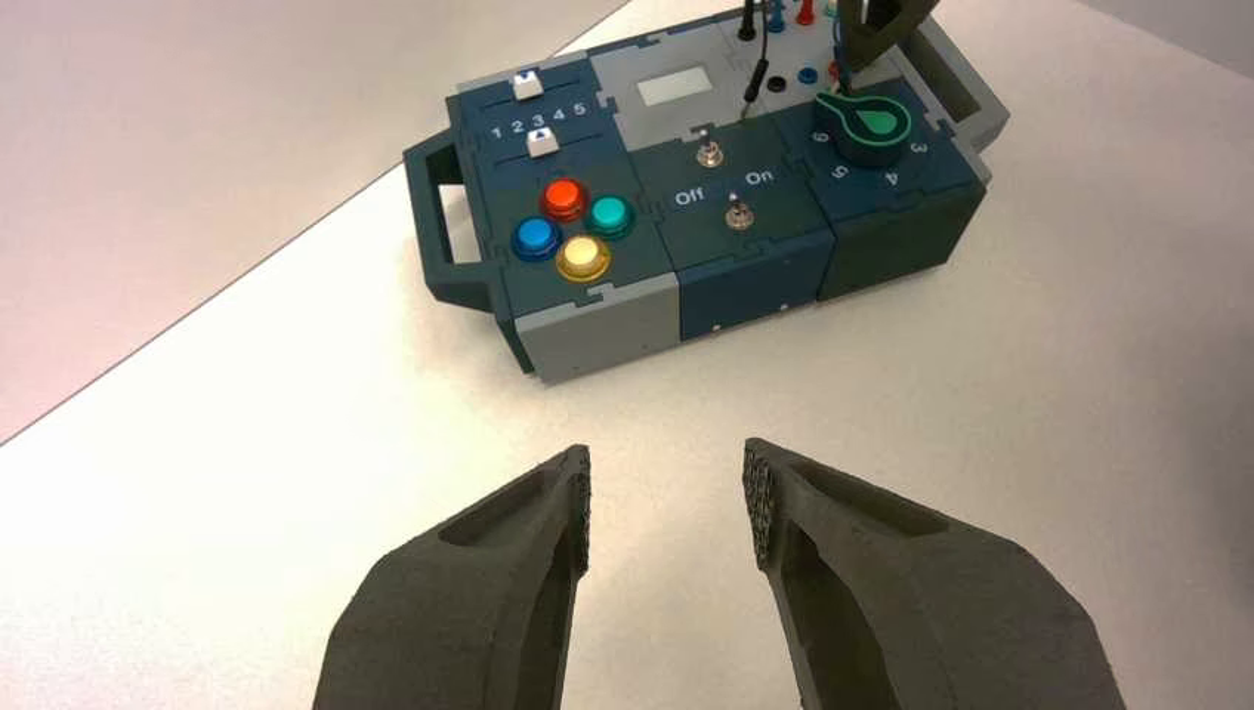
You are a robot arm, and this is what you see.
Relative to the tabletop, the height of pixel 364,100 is 2.8 inches.
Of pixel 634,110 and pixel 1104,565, pixel 634,110 is higher.
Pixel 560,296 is 3.4 inches above the tabletop.
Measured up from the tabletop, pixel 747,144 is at 3.4 inches.
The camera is 16.0 inches above the tabletop.
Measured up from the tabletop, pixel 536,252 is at 3.5 inches.
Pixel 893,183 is 3.4 inches above the tabletop.
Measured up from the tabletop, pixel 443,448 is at 0.0 inches.
